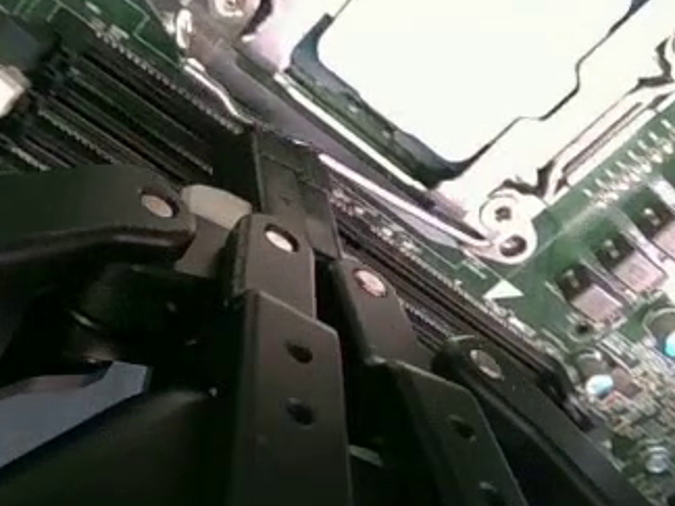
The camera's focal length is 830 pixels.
- Which is more close to camera, the spot at (248, 402) or the spot at (559, 446)?
- The nearer one is the spot at (248, 402).
- Estimate how far from the lens the spot at (246, 215) is.
- I'd say 12.6cm.
- Find which of the spot at (632, 82) and the spot at (215, 488) lies farther from the camera.
- The spot at (632, 82) is further.
- The spot at (353, 373): more than 30cm from the lens or not?
- no
- What distance separates the spot at (167, 359) from the camera?
- The depth is 11.5cm.
- how far between the spot at (248, 402) and the spot at (353, 373)
- About 3.1cm.
- Say how far the spot at (246, 215) is from the spot at (167, 359).
- Somewhere around 2.6cm.
